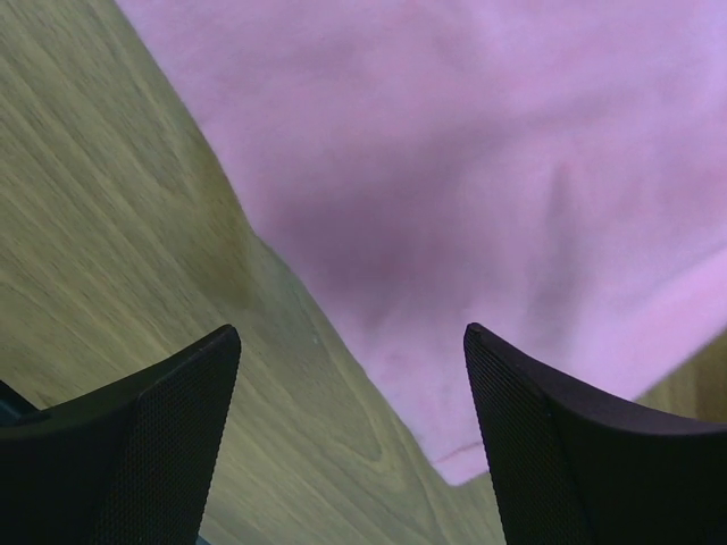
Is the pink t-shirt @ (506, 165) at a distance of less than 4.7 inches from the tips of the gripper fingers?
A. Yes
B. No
A.
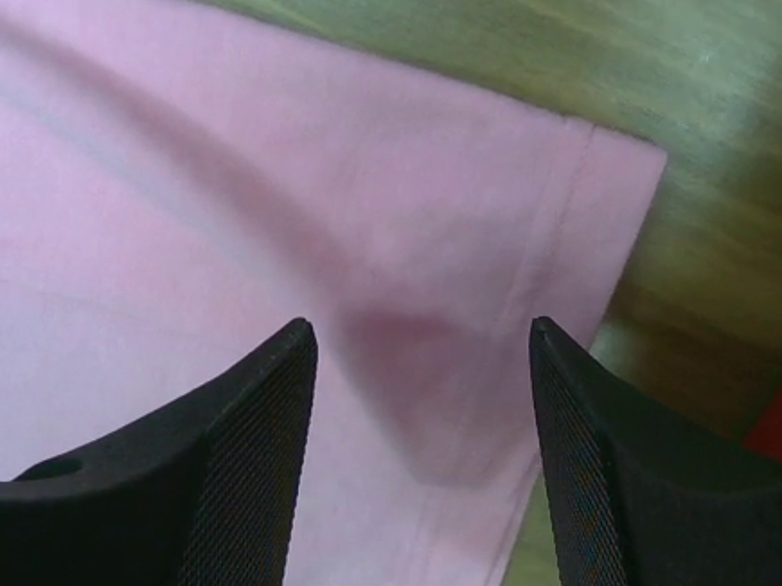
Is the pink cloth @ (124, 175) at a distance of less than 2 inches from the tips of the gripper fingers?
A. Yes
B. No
B.
